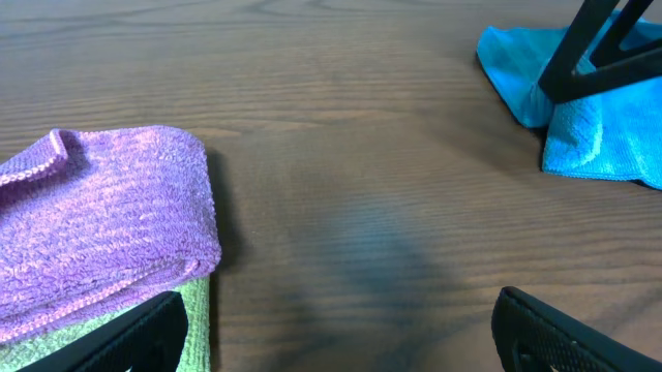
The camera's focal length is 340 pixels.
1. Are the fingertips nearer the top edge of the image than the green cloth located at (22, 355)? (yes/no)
Yes.
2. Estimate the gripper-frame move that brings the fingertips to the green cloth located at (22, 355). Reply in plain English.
Roughly 14.9 cm to the left, 7.1 cm down and 3.7 cm forward.
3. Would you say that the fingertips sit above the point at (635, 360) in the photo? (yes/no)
Yes.
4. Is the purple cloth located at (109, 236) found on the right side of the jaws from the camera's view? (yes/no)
No
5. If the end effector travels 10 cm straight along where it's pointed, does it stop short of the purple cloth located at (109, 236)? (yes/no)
No
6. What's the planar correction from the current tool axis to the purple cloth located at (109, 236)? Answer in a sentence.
The in-plane displacement from the gripper axis to the purple cloth located at (109, 236) amounts to 11.0 cm to the left and 2.2 cm down.
